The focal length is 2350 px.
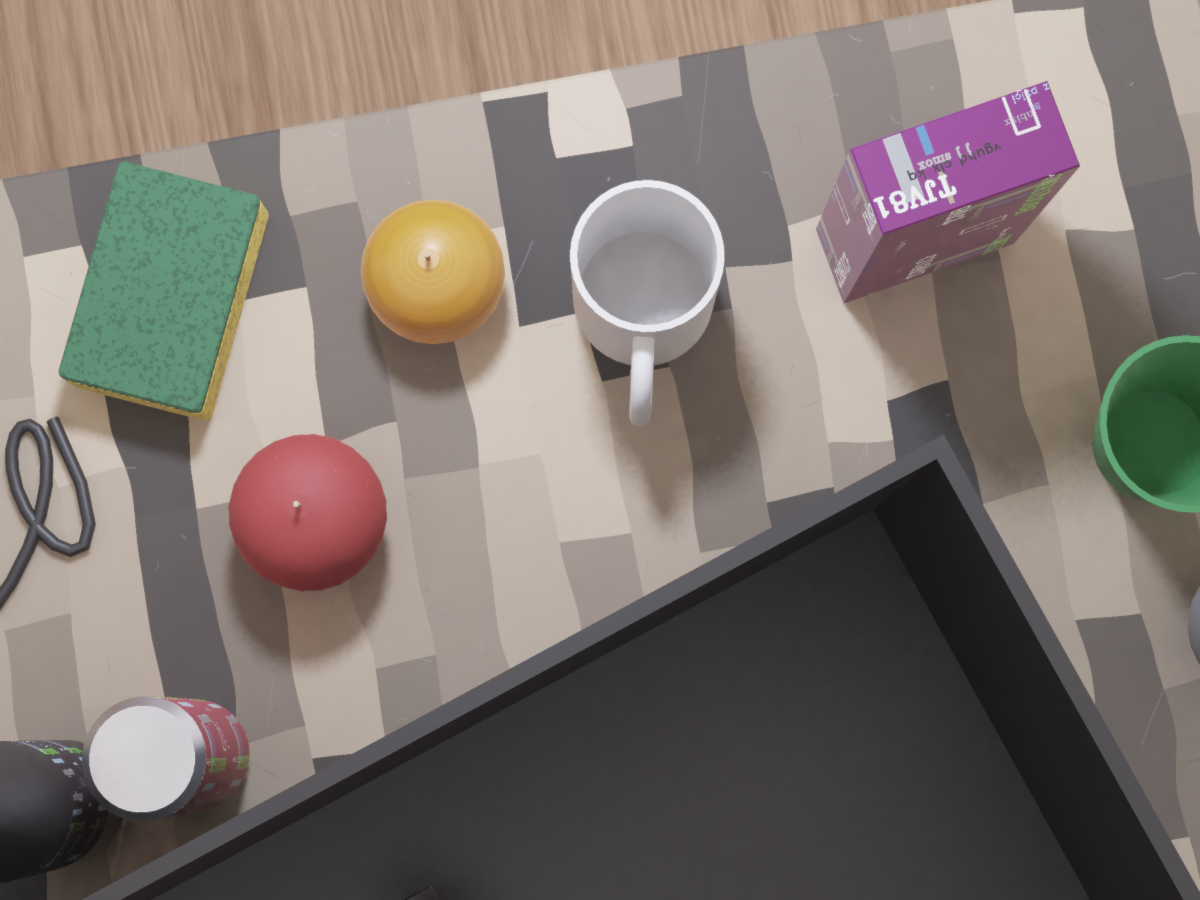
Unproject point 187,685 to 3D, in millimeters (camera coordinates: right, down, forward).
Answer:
(-199, 114, 1134)

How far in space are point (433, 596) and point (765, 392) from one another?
190mm

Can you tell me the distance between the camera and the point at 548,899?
1119mm

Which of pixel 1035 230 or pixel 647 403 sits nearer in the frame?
pixel 647 403

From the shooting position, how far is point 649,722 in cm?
112.9

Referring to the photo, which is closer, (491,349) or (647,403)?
(647,403)

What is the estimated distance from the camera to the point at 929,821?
112.4cm

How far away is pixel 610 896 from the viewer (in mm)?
1120

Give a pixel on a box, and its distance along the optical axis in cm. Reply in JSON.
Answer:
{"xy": [944, 191], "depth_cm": 99.6}

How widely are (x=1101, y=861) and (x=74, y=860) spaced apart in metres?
0.46

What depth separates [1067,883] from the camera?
112.0 cm

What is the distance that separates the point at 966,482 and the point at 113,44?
1.06m

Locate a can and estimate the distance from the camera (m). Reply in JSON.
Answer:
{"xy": [164, 757], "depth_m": 0.997}

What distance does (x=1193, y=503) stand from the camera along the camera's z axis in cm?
107.9

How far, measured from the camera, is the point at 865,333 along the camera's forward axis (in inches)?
45.45

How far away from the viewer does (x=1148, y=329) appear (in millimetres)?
1155

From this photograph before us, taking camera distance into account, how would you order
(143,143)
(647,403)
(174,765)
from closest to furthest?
(174,765), (647,403), (143,143)

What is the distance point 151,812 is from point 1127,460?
0.49 meters

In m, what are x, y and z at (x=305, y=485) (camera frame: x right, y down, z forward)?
(-0.135, 0.016, 1.078)
